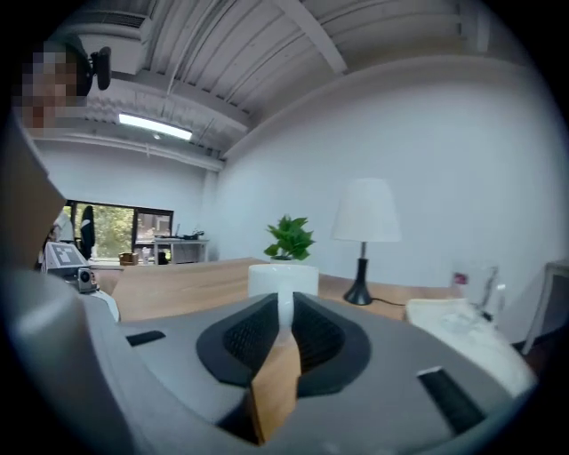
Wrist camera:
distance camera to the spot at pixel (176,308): 0.256 m
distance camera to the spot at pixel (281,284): 0.109 m
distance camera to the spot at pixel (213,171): 3.092 m
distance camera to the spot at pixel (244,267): 0.761 m
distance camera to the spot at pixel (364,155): 0.952 m
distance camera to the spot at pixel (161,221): 2.626 m
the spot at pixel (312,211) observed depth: 1.270 m
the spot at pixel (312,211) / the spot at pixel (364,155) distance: 0.673 m
